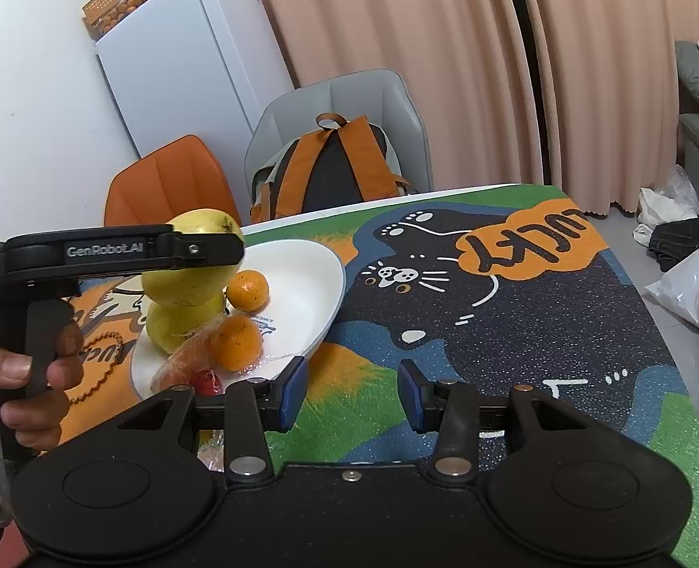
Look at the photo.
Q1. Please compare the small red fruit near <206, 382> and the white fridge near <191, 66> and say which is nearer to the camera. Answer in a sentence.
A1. Of the two, the small red fruit near <206, 382> and the white fridge near <191, 66>, the one nearest the camera is the small red fruit.

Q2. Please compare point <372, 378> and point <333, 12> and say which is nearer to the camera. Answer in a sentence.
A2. Of the two, point <372, 378> and point <333, 12>, the one nearest the camera is point <372, 378>.

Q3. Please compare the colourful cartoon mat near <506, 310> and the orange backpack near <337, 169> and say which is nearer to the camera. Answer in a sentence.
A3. Of the two, the colourful cartoon mat near <506, 310> and the orange backpack near <337, 169>, the one nearest the camera is the colourful cartoon mat.

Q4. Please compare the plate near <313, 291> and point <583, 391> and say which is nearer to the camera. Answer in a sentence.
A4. Of the two, the plate near <313, 291> and point <583, 391>, the one nearest the camera is point <583, 391>.

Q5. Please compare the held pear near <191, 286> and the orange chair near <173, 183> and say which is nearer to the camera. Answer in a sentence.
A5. Of the two, the held pear near <191, 286> and the orange chair near <173, 183>, the one nearest the camera is the held pear.

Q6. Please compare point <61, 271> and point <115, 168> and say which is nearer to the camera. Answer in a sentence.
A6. Of the two, point <61, 271> and point <115, 168>, the one nearest the camera is point <61, 271>.

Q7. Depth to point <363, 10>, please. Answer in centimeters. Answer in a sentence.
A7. The distance between the lens and point <363, 10> is 107.3 centimeters.

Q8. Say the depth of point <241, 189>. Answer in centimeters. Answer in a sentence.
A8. Point <241, 189> is at a depth of 109.2 centimeters.

